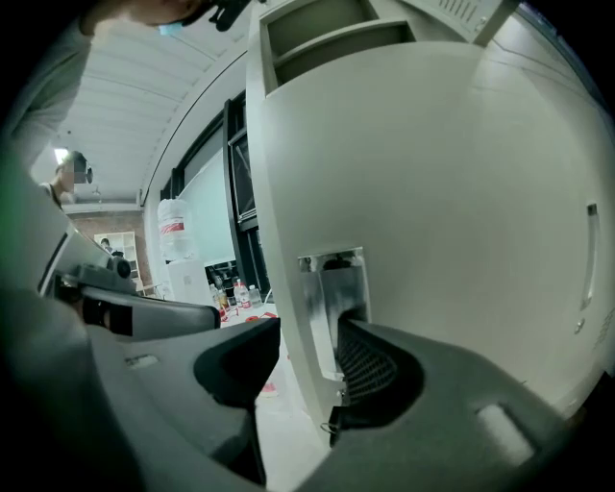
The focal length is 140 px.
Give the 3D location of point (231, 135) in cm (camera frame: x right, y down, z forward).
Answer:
(-78.3, -113.1, 115.9)

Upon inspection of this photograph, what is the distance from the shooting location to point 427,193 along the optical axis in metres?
0.074

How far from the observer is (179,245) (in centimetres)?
86.2

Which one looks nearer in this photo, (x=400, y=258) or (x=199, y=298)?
(x=400, y=258)

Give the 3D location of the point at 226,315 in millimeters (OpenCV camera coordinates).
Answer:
(-497, 415, 766)

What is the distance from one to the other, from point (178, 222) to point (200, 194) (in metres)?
0.983

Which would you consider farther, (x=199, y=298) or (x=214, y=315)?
(x=199, y=298)

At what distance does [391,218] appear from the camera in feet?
0.280

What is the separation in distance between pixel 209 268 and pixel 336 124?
2056 millimetres

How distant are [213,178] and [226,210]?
49.2cm

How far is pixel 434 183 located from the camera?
0.071 m

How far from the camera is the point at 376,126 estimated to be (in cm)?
8.0

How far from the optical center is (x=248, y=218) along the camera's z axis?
112.1 cm

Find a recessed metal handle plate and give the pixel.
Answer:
(332, 288)

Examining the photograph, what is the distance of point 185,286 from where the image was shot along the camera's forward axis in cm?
81.4

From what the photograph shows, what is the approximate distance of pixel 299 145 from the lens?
105 millimetres

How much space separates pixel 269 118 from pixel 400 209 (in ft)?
0.483

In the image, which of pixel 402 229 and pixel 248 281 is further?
pixel 248 281
